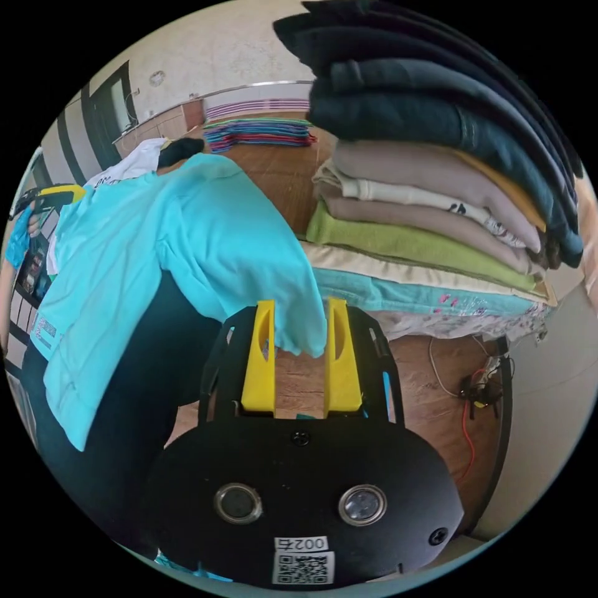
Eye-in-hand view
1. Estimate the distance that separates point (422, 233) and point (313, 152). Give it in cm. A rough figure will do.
About 47 cm.
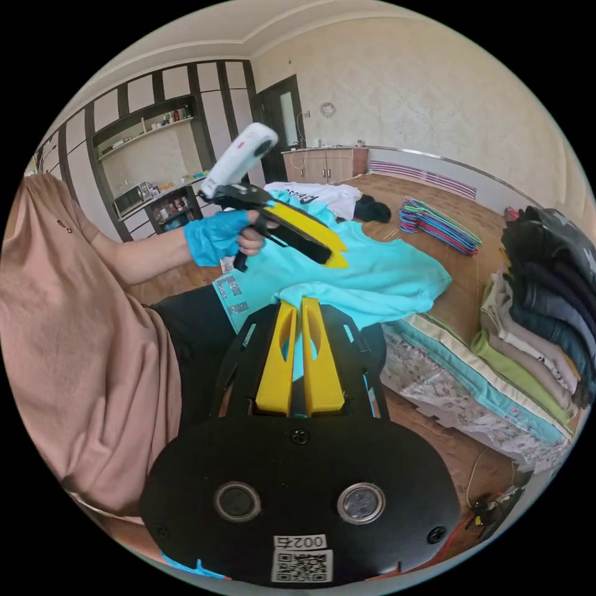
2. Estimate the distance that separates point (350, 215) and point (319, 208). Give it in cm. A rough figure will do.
About 20 cm.
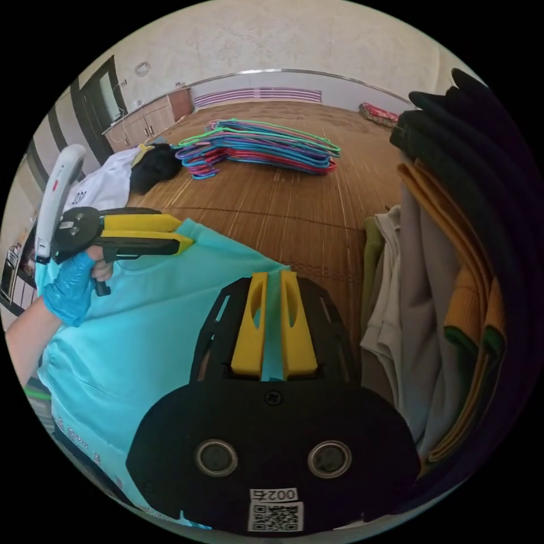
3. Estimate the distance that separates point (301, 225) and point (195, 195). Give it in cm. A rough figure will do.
About 26 cm.
